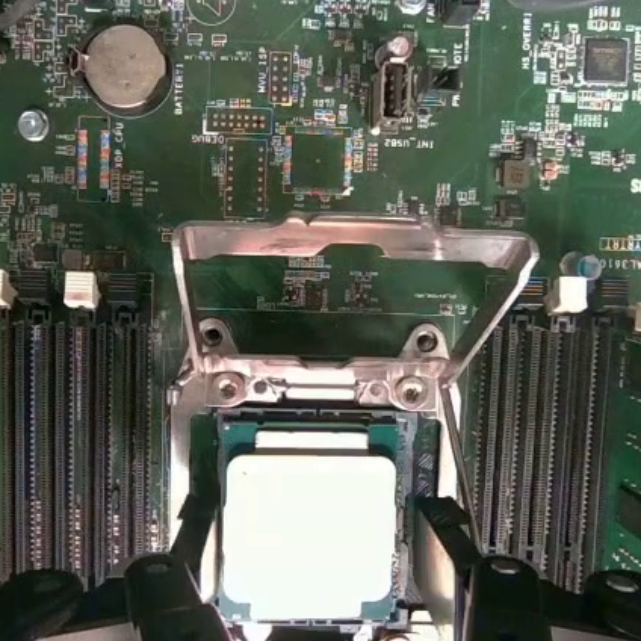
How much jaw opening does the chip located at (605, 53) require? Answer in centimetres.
1.1 centimetres
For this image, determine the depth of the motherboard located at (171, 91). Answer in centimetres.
15.5 centimetres
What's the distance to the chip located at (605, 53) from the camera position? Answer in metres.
0.157 metres
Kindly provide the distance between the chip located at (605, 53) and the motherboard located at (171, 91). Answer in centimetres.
11.5 centimetres
